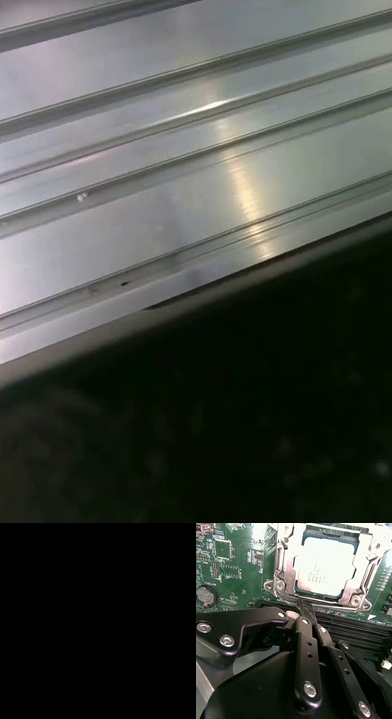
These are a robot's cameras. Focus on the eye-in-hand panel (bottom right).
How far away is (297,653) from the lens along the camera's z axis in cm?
8.3

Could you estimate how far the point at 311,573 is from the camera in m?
0.135

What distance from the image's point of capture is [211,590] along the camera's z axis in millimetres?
164

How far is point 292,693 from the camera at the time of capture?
0.062 meters

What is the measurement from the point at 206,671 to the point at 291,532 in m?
0.111

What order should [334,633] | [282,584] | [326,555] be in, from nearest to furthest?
[326,555]
[282,584]
[334,633]

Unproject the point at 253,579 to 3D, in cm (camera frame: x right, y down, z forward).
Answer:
(-3.9, -4.0, 15.5)

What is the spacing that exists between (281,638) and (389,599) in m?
0.102

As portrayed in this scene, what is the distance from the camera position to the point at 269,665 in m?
0.075

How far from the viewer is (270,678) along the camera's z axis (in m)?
0.069

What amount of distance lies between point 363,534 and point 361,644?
0.104 m

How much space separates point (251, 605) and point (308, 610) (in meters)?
0.065

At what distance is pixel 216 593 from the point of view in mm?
168

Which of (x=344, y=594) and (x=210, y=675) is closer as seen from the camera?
(x=210, y=675)

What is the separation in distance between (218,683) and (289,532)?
11.4 centimetres

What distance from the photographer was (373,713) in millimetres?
67

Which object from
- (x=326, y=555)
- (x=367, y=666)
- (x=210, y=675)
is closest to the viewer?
(x=210, y=675)

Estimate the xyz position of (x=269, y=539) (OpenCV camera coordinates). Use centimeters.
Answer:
(-2.1, -6.8, 13.4)

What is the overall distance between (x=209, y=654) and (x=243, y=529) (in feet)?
0.369

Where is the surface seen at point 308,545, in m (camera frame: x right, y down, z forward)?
(0.011, -0.059, 0.124)

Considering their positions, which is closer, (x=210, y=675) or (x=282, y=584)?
(x=210, y=675)

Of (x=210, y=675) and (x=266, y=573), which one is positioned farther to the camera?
(x=266, y=573)

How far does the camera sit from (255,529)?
131 millimetres
